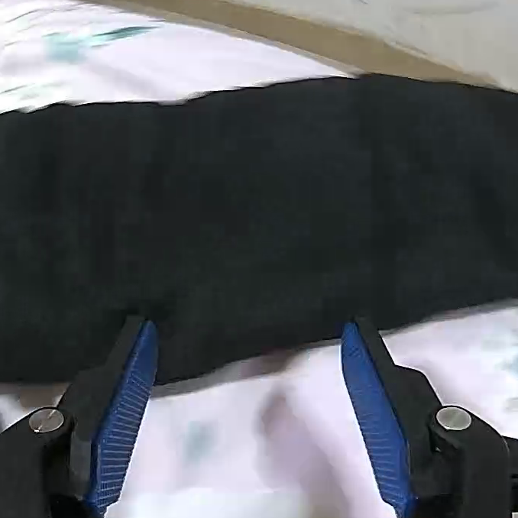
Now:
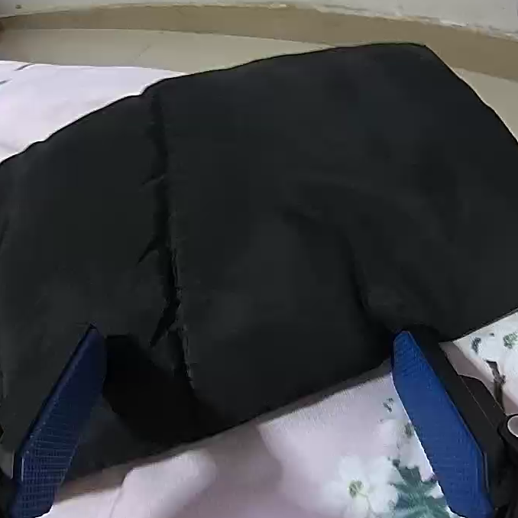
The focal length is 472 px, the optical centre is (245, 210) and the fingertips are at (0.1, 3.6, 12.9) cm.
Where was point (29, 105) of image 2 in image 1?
[192, 53]
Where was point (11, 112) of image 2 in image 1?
[171, 54]
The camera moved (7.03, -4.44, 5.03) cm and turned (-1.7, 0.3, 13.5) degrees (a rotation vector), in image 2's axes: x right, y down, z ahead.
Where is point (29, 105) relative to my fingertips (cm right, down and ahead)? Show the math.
Same point in image 1: (192, 53)
Lens distortion: too large to triangulate
Depth by eye ≈ 27.4 cm
Right of the camera ≈ -13.8 cm
Down from the camera ≈ -6.7 cm
From the fingertips = (right, down, depth) - fingertips = (-13.8, -6.7, 27.4) - (0.1, 3.6, 12.9) = (-13.9, -10.3, 14.5) cm
Would closing now pinch that exact spot? no
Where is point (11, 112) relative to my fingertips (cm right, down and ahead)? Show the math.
Same point in image 1: (171, 54)
Lens distortion: too large to triangulate
Depth by eye ≈ 27.4 cm
Right of the camera ≈ -15.1 cm
Down from the camera ≈ -6.4 cm
From the fingertips = (right, down, depth) - fingertips = (-15.1, -6.4, 27.4) - (0.1, 3.6, 12.9) = (-15.2, -10.0, 14.5) cm
Would closing now pinch that exact spot? no
